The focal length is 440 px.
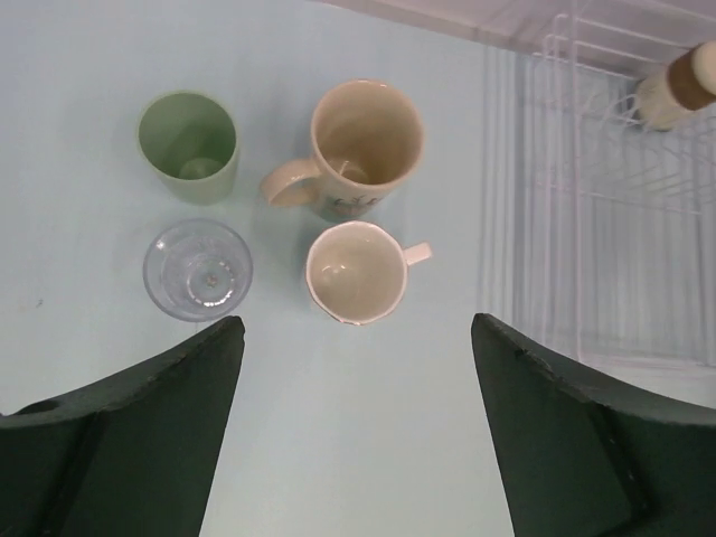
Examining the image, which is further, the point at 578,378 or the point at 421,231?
the point at 421,231

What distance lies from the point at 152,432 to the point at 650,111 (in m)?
0.65

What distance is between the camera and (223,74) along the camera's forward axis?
0.46 metres

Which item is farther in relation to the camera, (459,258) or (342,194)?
(459,258)

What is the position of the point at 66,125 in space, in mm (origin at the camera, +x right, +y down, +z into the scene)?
(-287, -142, 421)

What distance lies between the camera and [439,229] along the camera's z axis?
1.624 feet

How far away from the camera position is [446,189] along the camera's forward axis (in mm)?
505

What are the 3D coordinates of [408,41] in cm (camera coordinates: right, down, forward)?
(5.7, -27.7, 52.3)

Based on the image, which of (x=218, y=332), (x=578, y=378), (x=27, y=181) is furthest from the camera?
(x=27, y=181)

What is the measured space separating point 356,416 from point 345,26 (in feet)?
1.44

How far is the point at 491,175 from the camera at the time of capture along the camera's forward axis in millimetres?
520

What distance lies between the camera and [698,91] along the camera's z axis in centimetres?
49.1

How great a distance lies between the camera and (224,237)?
440 millimetres

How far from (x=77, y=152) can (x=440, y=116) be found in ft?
1.27

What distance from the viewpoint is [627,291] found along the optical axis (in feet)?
1.77

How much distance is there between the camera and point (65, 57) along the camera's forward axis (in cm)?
43.1

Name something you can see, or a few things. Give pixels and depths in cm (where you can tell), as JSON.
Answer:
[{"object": "bench", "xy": [369, 448], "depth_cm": 44.1}, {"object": "cream mug", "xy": [364, 140], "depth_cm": 41.7}, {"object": "white handled cup", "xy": [356, 272], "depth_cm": 45.7}, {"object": "clear glass", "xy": [198, 269]}, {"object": "pale green cup", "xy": [188, 145], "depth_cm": 41.6}]

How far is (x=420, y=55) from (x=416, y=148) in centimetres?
23.6
